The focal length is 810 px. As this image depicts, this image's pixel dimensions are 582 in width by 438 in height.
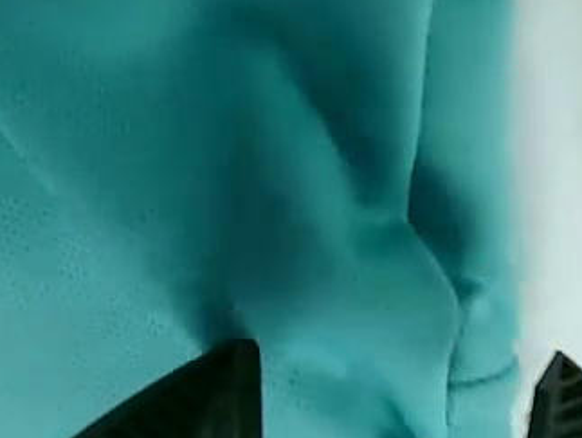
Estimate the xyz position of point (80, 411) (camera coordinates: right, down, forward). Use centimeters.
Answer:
(-4.4, 4.0, 16.8)

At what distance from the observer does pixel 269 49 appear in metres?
0.138

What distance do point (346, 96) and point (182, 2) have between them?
31mm

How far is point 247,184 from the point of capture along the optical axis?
0.146 metres

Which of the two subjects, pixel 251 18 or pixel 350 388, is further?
pixel 350 388

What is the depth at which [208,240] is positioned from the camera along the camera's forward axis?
0.150 m

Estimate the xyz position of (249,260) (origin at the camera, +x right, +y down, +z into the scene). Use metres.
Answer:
(-0.008, 0.008, 0.150)

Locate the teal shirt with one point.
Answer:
(71, 92)

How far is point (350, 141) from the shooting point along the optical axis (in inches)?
5.60

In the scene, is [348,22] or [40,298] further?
[40,298]

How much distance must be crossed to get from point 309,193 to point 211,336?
1.37 inches

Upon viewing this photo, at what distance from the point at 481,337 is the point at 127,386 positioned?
7.2 centimetres

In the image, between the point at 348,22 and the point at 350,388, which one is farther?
the point at 350,388

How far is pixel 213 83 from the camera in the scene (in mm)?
140

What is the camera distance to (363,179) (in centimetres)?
14.5

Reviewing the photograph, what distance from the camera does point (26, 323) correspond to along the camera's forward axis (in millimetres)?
160

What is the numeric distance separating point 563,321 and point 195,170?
81 mm

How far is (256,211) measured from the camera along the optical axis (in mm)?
147
